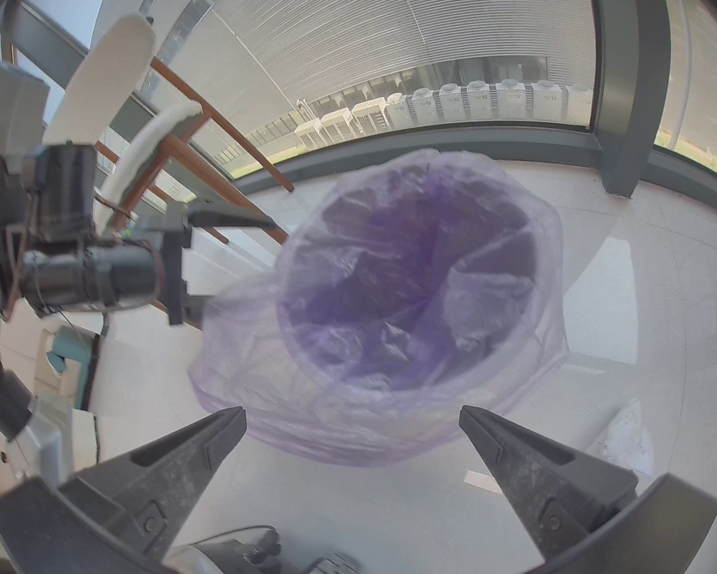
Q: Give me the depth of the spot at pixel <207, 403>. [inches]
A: 20.5 inches
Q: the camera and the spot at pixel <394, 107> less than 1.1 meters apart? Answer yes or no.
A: Yes
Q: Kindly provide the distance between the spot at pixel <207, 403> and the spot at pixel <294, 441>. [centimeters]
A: 34.3 centimeters
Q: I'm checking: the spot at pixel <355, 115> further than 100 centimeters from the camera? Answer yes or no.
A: No
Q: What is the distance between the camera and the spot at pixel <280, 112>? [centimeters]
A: 61.3 centimeters
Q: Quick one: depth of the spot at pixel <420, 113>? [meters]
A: 0.503 meters
